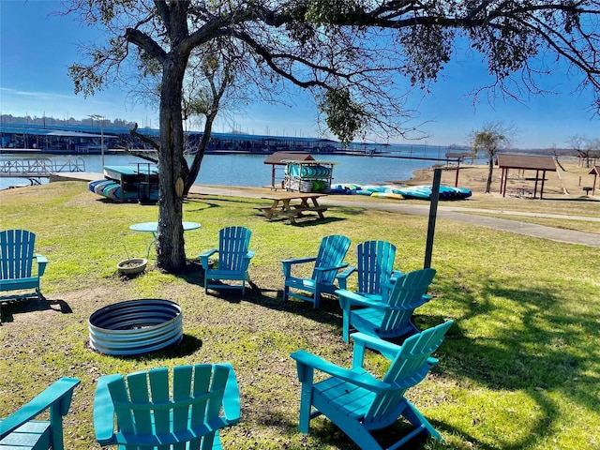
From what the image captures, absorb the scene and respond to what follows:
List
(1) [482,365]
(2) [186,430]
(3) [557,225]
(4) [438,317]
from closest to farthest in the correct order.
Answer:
(2) [186,430]
(1) [482,365]
(4) [438,317]
(3) [557,225]

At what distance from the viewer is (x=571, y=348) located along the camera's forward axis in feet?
14.3

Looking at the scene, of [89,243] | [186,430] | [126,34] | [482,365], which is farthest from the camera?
[89,243]

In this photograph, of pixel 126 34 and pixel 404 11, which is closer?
pixel 404 11

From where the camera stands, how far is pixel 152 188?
58.0 ft

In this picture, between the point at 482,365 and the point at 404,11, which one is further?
the point at 404,11

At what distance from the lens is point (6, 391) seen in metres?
3.47

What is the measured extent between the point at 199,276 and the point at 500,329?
4587 mm

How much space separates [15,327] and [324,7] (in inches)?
204

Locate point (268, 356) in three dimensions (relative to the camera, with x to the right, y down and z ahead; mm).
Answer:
(-319, 1338, 4141)

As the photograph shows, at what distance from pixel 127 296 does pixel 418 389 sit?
421cm

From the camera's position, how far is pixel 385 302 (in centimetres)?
440

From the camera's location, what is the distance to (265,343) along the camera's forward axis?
4.44 meters

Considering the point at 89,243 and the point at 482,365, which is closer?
the point at 482,365

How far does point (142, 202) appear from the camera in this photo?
17.0 meters

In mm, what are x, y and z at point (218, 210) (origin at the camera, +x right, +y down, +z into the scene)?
(-2919, -523, 14672)

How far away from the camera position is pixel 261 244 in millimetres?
9430

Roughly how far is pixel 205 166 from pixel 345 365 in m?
53.5

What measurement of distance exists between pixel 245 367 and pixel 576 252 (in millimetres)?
8185

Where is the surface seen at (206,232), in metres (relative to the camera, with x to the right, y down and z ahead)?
(-2.43, 0.21, 10.62)

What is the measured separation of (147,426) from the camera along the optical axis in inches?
78.1

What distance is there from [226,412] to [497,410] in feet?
7.56

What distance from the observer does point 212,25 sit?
19.6ft
